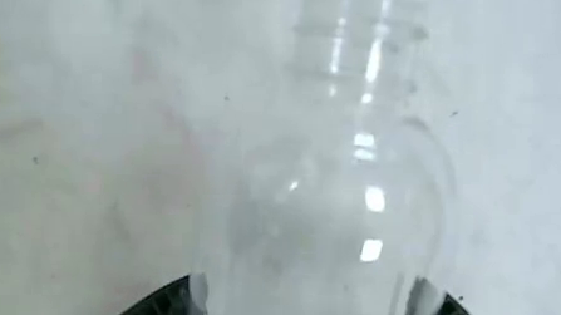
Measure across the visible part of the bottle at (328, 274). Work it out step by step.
True span ≈ 5.8 cm
Edges: (198, 250), (440, 296)
Apparent span = sqrt((440 - 198)^2 + (296 - 250)^2) = 246 px
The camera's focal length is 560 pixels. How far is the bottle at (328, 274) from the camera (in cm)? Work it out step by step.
Depth = focal length * true span / apparent span = 560 * 5.8 / 246 = 13.2 cm
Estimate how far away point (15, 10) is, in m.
0.124
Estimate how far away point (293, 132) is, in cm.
12.7
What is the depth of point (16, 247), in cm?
13.5
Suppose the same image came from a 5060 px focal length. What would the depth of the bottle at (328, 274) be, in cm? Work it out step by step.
Depth = focal length * true span / apparent span = 5060 * 5.8 / 246 = 119.3 cm
